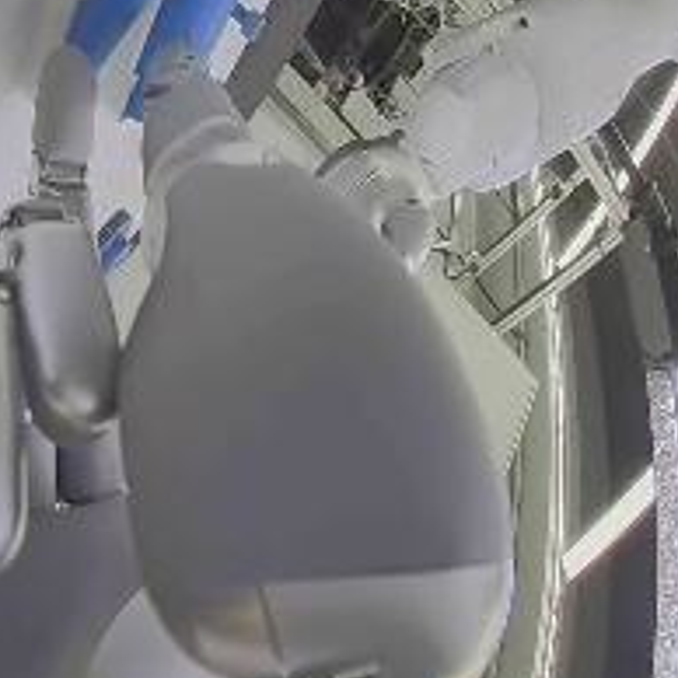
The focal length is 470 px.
Checking the surface at <511, 379> against the surface at <5, 152>, the farther from the camera turns out to be the surface at <511, 379>.
The camera sees the surface at <33, 57> at a depth of 0.097 m.
The estimated depth of the surface at <414, 225> from the camera is 0.430 m.
The surface at <445, 103> lies at roughly 0.403 m from the camera.
Relative to the camera, the surface at <19, 113> sits at a depth of 0.109 m.
The surface at <5, 190> lies at roughly 0.130 m from the camera.
The 3D distance between the surface at <5, 190> and the surface at <19, 113> comes to 0.033 m.
